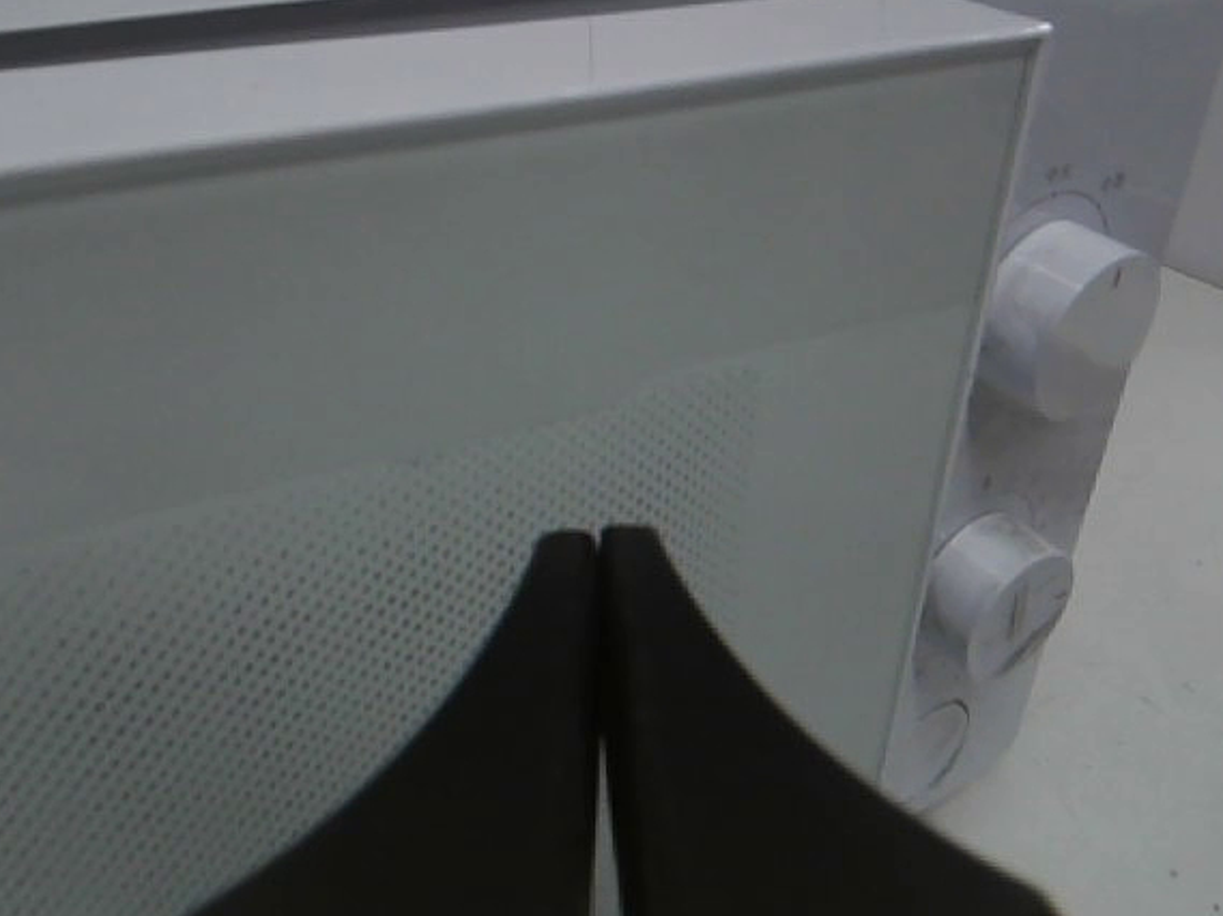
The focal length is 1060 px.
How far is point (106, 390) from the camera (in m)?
0.108
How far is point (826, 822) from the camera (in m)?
0.066
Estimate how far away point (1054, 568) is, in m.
0.243
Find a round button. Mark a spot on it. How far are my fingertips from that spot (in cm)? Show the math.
Where the fingertips would meet: at (597, 653), depth: about 12.1 cm
Round button: at (1000, 583), depth: about 23.4 cm
Forward = object depth - fingertip depth = 23.4 - 12.1 = 11.3 cm
Right of the fingertips: about 8.8 cm
Down from the fingertips: about 1.4 cm
Distance = sqrt(forward^2 + right^2 + down^2) = sqrt(11.3^2 + 8.8^2 + 1.4^2) = 14.4 cm
